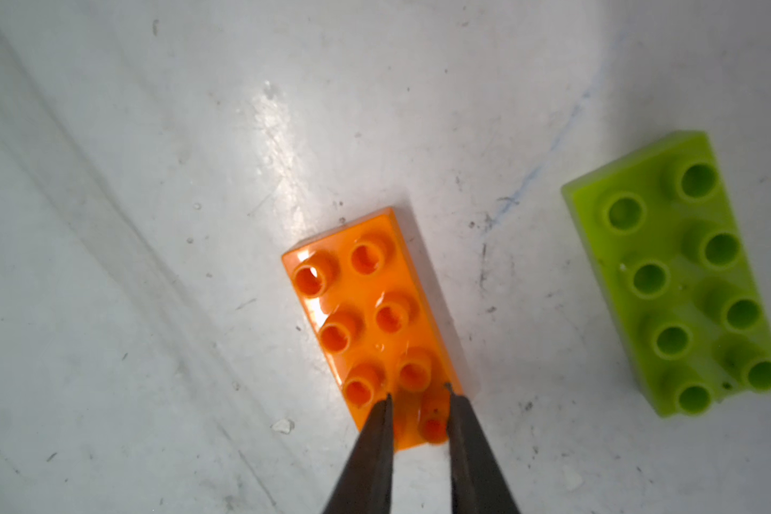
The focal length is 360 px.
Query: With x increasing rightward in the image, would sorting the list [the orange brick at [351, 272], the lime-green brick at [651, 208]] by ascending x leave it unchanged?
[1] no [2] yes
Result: [2] yes
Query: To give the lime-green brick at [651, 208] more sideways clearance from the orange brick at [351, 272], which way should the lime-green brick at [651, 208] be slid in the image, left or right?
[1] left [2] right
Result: [2] right
